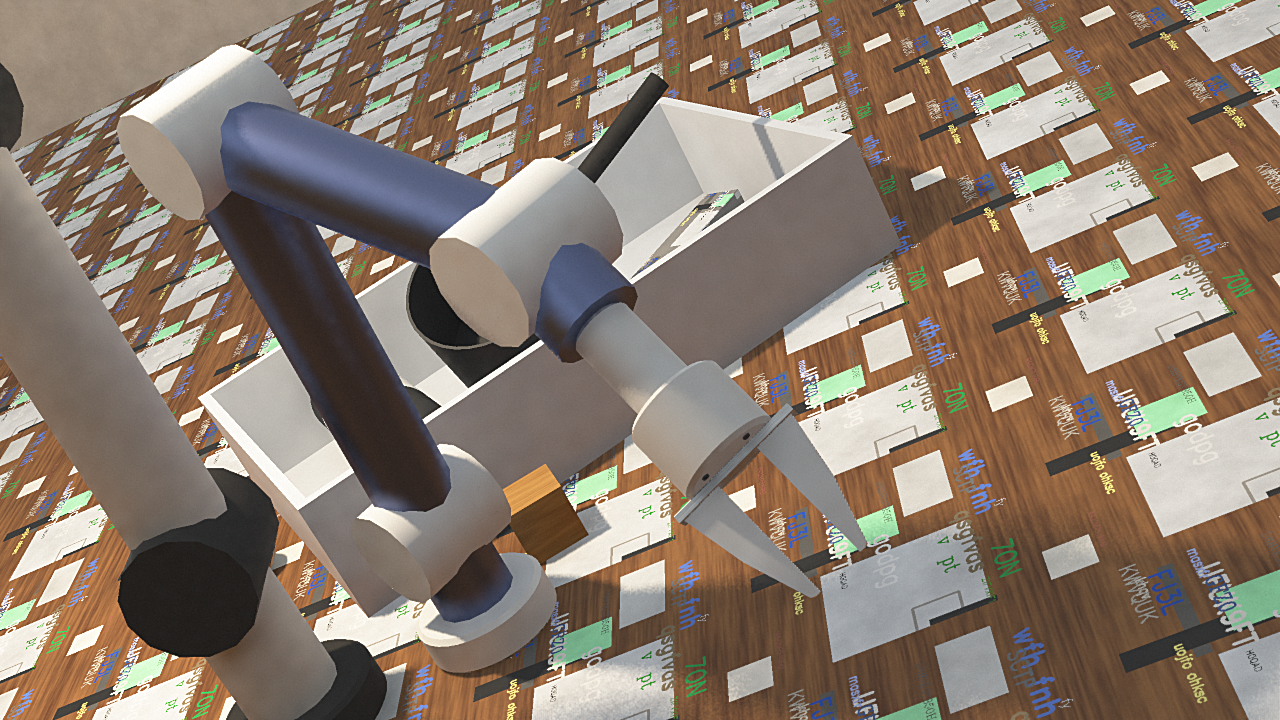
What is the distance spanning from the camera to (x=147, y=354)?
2498mm

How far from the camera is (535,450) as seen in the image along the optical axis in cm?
160.0

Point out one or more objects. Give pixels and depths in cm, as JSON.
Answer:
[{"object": "cube", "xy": [543, 515], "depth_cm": 149.9}]

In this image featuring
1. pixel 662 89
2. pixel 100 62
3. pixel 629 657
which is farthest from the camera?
pixel 100 62

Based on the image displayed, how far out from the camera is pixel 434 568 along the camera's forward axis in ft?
4.483

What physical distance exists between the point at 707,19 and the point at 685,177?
67.2 cm

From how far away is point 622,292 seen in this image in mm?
1128

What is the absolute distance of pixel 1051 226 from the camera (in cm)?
160.9

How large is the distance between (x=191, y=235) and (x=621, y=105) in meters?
0.843

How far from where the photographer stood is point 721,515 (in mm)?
1085

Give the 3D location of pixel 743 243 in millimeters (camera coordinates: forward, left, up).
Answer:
(1643, -93, 105)

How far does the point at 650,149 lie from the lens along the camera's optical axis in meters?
2.014

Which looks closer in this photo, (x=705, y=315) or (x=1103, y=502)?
(x=1103, y=502)

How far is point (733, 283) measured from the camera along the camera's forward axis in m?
1.648

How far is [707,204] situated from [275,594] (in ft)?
2.328

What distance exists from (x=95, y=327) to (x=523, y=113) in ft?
4.720

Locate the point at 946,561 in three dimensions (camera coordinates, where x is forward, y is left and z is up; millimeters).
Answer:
(1258, -211, -139)

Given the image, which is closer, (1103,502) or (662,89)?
(1103,502)
